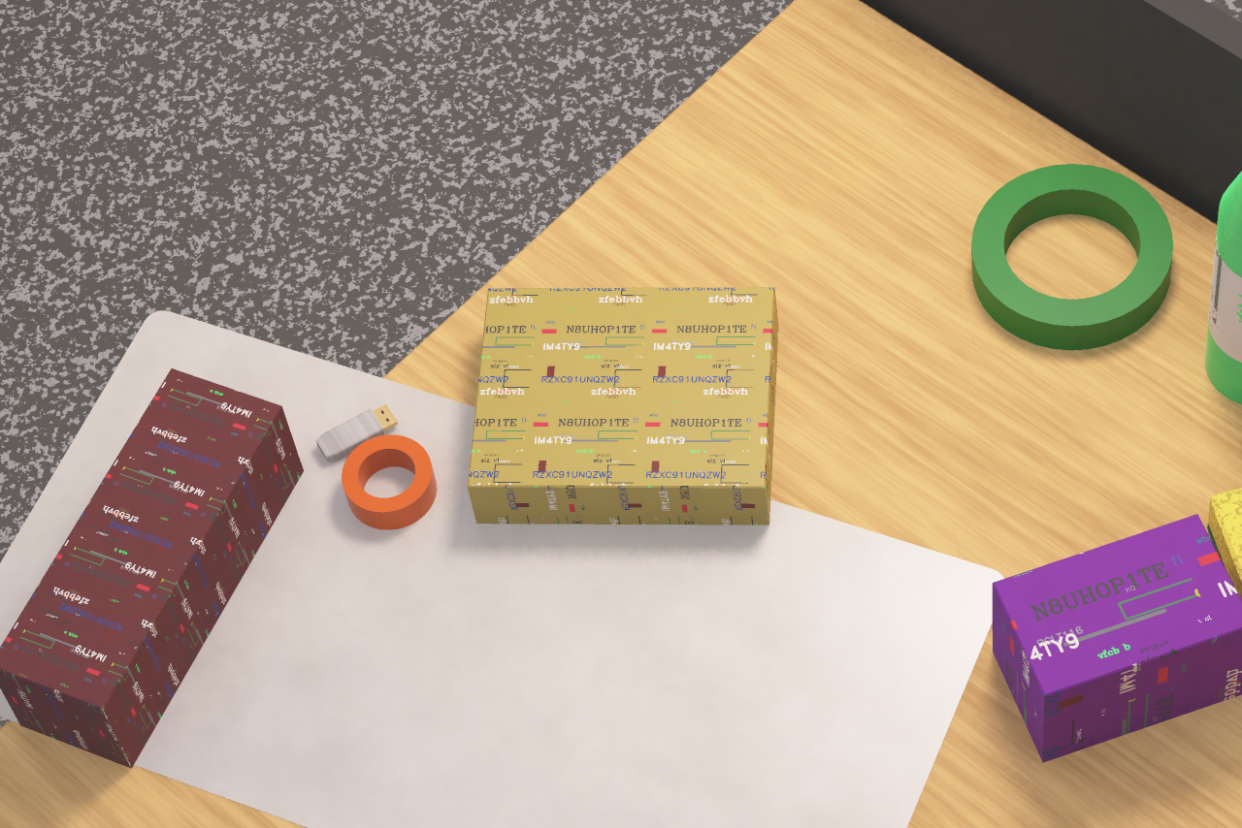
> Range to the plug @ (355, 432)? (Unit: meters)
1.81 m
> distance from camera to the box @ (626, 406)? (Unit: meters)
1.77 m
> please estimate depth for the point at (1070, 670)
(Unit: meters)
1.62 m
> Range to the point at (582, 298)? (Unit: meters)
1.81 m
> The plug @ (355, 432) and the box @ (626, 406): distance? (Unit: meters)
0.16 m
> Determine whether the point at (1021, 652) is located at a distance greater than 3 m from the camera. Reply YES or NO.
NO
> Depth-wise, which is further back, the point at (1106, 662) or the point at (519, 229)?
The point at (519, 229)
